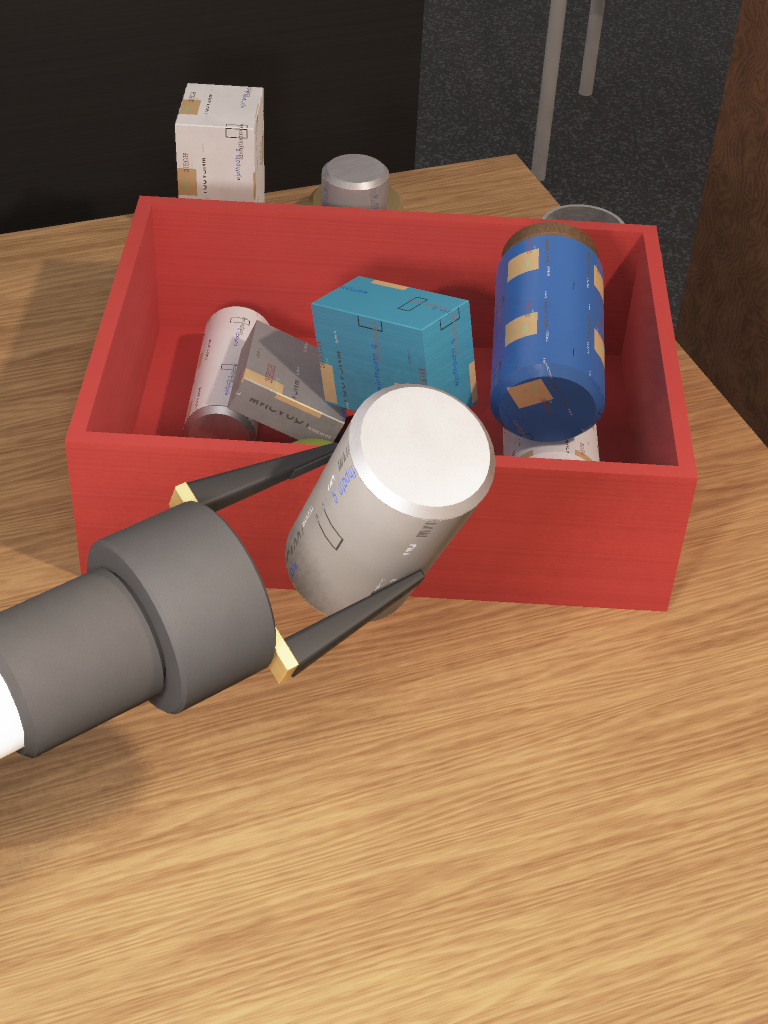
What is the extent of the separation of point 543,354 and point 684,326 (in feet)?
2.53

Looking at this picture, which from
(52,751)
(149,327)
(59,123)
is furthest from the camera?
(59,123)

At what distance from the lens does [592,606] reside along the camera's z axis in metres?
1.07

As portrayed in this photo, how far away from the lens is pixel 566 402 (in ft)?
3.43

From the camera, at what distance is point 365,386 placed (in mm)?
1078

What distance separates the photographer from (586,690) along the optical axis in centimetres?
101.1

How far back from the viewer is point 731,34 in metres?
3.53

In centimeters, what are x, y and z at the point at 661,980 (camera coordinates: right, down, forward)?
(15.2, 25.6, 85.6)

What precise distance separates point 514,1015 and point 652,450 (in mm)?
425

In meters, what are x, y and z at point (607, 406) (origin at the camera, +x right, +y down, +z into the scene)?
(0.175, -0.083, 1.230)

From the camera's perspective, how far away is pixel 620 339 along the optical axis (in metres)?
1.27

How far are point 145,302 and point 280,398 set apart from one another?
0.17m

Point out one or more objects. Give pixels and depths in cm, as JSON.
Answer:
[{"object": "box", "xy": [221, 143], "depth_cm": 129.7}, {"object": "jar", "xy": [548, 334], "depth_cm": 104.5}]

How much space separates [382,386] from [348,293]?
7.1 centimetres

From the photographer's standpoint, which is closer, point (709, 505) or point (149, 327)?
point (709, 505)

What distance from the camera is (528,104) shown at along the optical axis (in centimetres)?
324.4

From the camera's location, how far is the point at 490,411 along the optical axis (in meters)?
1.22

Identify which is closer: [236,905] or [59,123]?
[236,905]
